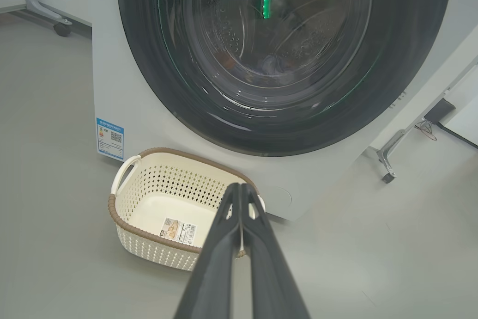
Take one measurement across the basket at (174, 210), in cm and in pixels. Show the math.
Actual size ≈ 22.2 cm
Edges: (156, 262), (195, 155)
Apparent size = √((195 − 156)² + (262 − 155)²) = 114 px
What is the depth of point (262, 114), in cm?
43.1
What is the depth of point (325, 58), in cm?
38.7
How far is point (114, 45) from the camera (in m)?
0.396
